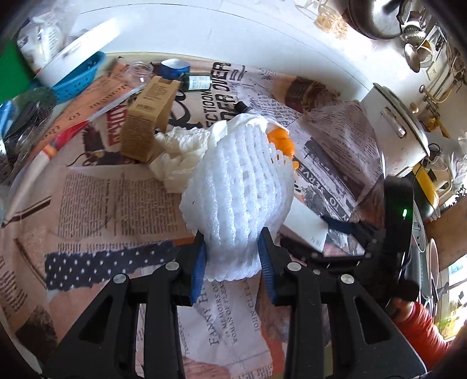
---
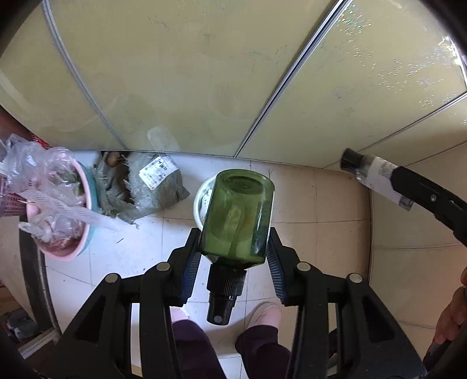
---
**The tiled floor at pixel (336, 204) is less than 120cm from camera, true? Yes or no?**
Yes

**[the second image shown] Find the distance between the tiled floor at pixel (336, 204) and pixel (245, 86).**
About 62.2cm

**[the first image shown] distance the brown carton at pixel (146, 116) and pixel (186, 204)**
About 10.7cm

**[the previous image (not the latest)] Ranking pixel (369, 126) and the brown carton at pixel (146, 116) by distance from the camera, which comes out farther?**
Pixel (369, 126)

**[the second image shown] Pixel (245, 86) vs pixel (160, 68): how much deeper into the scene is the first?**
About 4.5cm

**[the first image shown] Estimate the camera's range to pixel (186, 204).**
About 11.7cm

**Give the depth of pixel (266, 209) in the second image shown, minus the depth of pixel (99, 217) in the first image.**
-3.4cm

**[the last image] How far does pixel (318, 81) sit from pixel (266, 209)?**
About 23.8cm

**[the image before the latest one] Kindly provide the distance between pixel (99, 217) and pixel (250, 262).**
About 14.7cm

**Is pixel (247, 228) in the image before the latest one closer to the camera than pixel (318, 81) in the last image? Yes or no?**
Yes

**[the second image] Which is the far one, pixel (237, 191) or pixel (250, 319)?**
Pixel (250, 319)

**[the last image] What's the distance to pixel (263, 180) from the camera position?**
About 11.0cm

